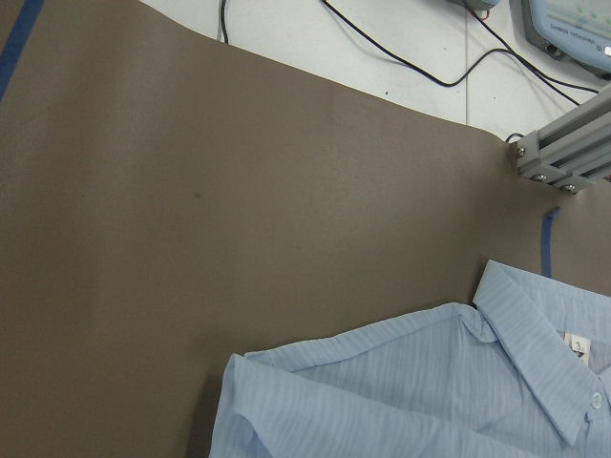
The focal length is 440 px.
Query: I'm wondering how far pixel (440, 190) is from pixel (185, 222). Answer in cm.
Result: about 19.1 cm
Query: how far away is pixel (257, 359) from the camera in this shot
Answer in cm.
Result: about 25.4 cm
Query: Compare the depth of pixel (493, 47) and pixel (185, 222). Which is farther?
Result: pixel (493, 47)
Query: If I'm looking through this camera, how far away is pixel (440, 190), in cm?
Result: about 33.9 cm
